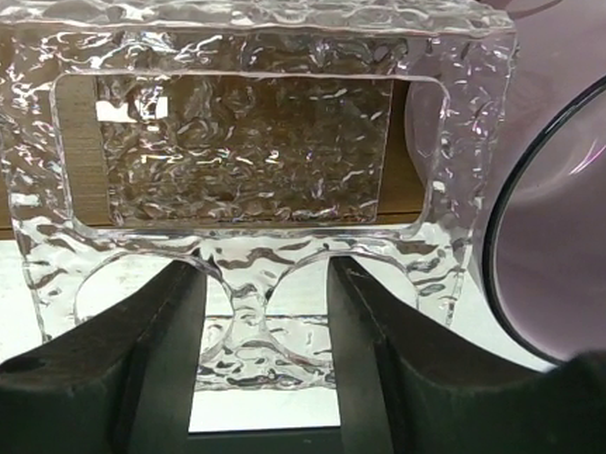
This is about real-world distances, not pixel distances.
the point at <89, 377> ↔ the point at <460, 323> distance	25.0 cm
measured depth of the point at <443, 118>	11.2 cm
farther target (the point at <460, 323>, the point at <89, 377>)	The point at <460, 323>
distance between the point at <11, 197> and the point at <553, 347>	13.0 cm
